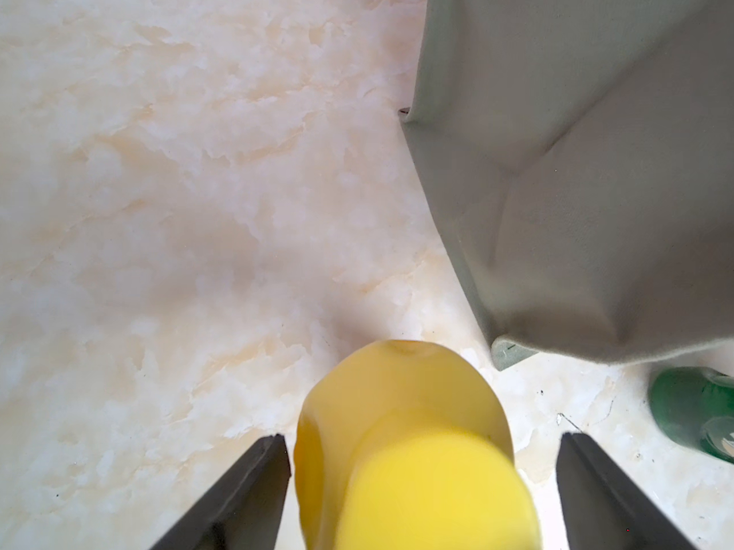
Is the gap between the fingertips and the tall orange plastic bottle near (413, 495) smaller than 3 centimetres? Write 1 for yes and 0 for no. 0
